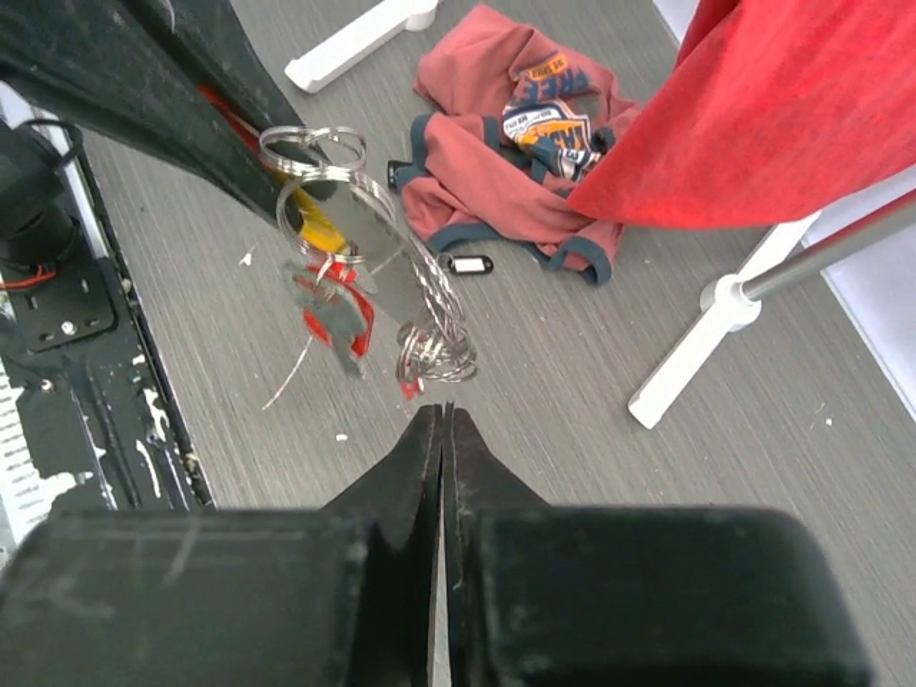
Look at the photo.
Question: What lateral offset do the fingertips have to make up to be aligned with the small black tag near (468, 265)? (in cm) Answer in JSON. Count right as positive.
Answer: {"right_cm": 2}

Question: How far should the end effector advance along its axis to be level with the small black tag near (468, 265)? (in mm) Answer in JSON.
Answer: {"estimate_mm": 343}

